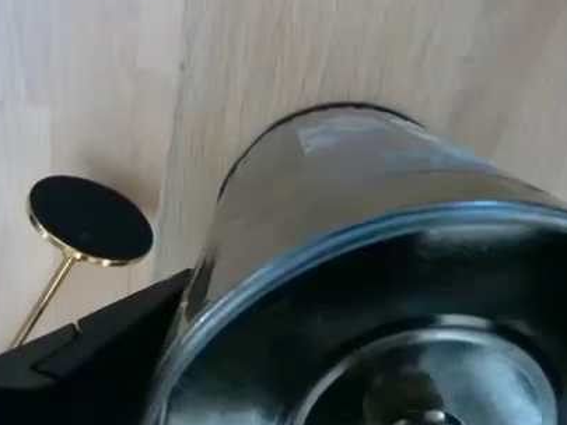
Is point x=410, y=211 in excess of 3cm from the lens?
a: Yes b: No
a
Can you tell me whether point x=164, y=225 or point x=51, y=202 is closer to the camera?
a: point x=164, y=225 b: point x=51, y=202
a
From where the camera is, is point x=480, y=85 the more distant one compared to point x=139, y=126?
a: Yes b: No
b
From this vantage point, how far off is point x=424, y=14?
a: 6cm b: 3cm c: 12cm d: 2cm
c
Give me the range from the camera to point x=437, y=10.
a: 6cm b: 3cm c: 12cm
c
